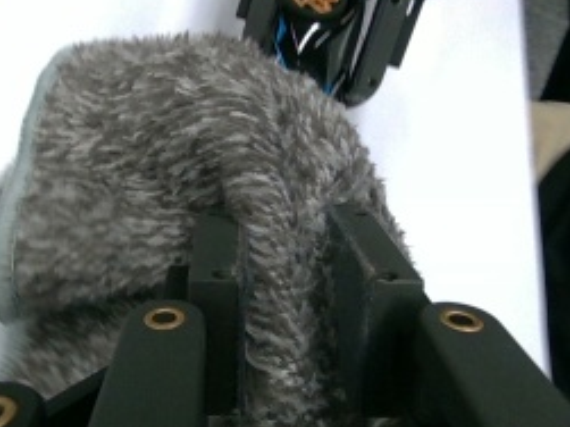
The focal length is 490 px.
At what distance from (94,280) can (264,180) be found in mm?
38

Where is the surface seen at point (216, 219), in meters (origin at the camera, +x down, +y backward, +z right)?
(0.001, -0.091, -0.013)

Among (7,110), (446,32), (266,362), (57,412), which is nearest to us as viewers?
(57,412)

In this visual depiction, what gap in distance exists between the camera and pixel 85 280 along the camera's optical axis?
9.2cm

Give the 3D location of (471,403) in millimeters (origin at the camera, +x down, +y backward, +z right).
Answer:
(21, -58, 21)

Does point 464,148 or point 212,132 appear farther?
point 464,148

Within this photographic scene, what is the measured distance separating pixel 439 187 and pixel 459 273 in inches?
1.50

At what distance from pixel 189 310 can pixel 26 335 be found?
47 millimetres

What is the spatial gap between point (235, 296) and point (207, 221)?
0.069ft

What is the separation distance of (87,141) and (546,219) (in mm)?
320

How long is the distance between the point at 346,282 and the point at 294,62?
0.104 meters

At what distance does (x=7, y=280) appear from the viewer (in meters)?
0.087

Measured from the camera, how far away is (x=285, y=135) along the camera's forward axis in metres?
0.100

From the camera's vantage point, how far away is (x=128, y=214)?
0.309 ft

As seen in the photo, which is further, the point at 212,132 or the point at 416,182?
the point at 416,182

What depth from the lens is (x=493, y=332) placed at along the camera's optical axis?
0.071m

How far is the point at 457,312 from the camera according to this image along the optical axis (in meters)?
0.074

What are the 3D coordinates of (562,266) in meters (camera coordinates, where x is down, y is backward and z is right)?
(0.031, -0.304, 0.161)

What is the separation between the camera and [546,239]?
0.325 meters

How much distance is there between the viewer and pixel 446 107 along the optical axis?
0.236 m

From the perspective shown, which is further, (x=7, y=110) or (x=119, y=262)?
(x=7, y=110)

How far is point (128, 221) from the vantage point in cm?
9.4

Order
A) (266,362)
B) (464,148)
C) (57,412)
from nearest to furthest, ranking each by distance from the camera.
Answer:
1. (57,412)
2. (266,362)
3. (464,148)
